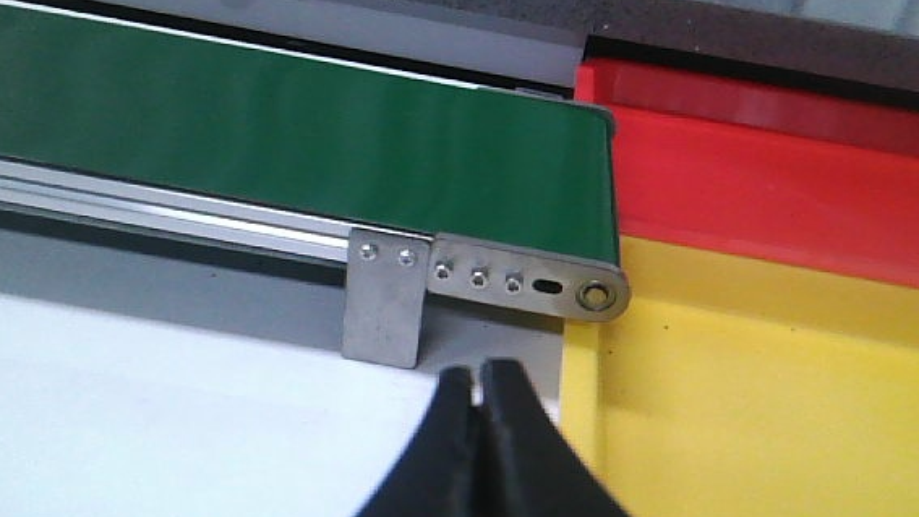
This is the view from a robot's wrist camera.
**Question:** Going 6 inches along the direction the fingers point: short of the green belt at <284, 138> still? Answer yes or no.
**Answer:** Yes.

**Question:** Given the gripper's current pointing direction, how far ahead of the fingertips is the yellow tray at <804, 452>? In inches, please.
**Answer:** Something like 7.3 inches.

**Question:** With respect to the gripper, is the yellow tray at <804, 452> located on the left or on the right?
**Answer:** From what I can see, right.

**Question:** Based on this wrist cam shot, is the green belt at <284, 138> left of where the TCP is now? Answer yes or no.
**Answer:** Yes.

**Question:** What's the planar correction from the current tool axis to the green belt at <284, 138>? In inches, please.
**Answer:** Shift 3.6 inches left and 1.1 inches down.

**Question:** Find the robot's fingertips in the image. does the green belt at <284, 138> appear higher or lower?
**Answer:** In the image, the green belt at <284, 138> appears higher than the robot's fingertips.

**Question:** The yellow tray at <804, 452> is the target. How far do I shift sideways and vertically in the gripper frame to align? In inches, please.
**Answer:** You'd move 5.3 inches right and 5.7 inches down.

